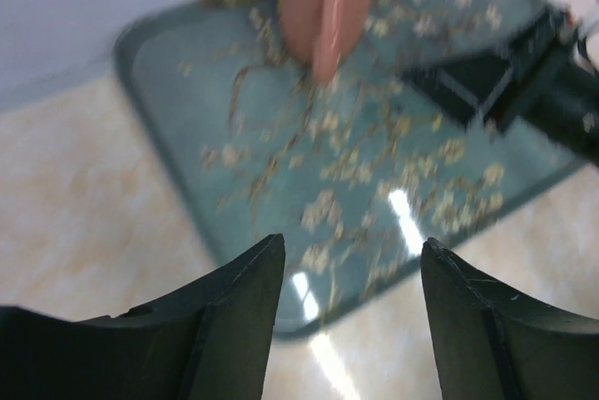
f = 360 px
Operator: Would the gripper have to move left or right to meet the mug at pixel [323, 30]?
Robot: left
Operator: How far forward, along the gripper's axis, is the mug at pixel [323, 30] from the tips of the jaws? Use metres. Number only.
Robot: 0.190
